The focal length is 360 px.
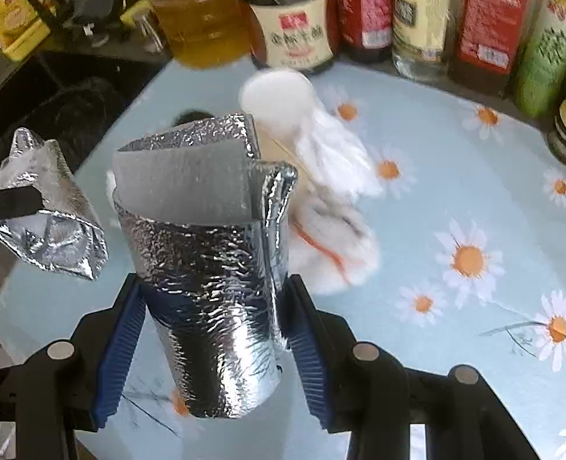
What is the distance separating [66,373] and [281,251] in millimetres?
66

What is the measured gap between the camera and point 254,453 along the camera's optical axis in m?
0.217

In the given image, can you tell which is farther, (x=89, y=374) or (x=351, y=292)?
(x=351, y=292)

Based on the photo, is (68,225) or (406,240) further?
(406,240)

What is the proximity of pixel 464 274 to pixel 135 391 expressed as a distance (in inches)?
10.64

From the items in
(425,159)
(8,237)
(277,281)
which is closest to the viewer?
(277,281)

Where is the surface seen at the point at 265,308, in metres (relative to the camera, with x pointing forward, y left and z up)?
(0.102, 0.004, -0.023)

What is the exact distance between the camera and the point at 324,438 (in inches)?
8.53

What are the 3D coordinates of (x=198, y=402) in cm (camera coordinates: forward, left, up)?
(11.0, 2.6, -6.0)

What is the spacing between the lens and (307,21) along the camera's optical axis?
0.955ft

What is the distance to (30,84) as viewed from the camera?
549 mm

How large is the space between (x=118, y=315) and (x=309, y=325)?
0.053 m

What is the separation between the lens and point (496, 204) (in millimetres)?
269

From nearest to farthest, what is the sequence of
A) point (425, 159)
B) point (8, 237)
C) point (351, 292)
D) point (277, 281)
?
point (277, 281) < point (8, 237) < point (351, 292) < point (425, 159)

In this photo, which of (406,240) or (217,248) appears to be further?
(406,240)

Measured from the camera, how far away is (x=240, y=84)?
0.368 meters

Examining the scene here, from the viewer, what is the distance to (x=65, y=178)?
0.661 ft

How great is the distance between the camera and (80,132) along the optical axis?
59.7cm

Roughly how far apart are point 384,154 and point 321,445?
0.240 m

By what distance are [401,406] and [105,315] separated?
7.9 cm

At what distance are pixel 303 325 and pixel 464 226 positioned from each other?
0.737 ft

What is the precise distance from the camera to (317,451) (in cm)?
21.3

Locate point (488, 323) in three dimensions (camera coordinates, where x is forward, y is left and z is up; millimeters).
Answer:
(232, -160, -72)
